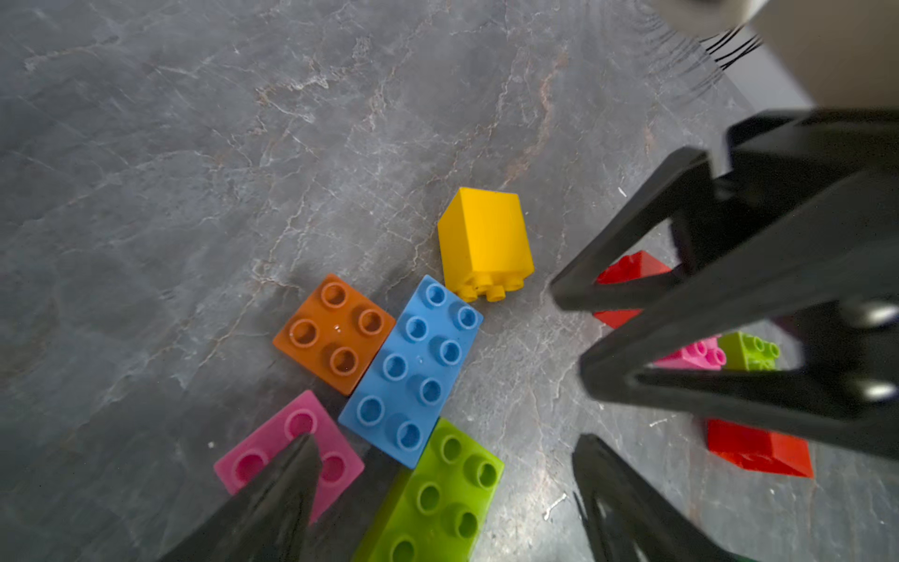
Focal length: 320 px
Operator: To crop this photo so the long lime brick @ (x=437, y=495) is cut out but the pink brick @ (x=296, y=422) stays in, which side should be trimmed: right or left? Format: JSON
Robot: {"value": "right"}
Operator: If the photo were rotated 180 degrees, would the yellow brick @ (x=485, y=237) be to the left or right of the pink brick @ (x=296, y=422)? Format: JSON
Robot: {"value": "left"}
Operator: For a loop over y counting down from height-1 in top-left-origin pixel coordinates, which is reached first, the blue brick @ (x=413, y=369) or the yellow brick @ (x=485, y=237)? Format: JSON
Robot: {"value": "the blue brick"}
